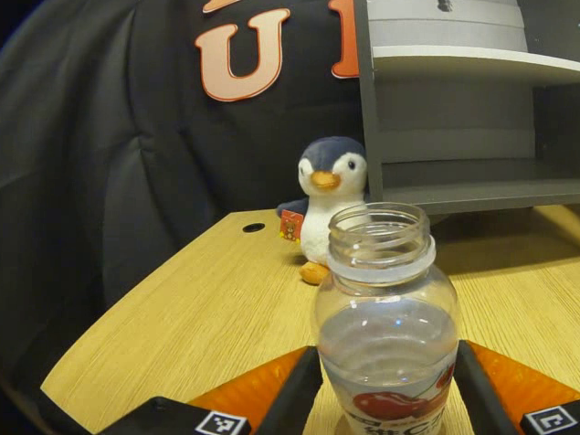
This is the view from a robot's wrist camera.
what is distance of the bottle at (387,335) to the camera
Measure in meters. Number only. 0.094
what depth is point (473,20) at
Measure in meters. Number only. 0.393
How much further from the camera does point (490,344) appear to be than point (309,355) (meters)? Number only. 0.088
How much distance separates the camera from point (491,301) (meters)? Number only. 0.282
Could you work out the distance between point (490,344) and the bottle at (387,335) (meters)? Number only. 0.229
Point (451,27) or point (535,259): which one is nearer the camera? point (535,259)
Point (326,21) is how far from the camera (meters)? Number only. 0.638
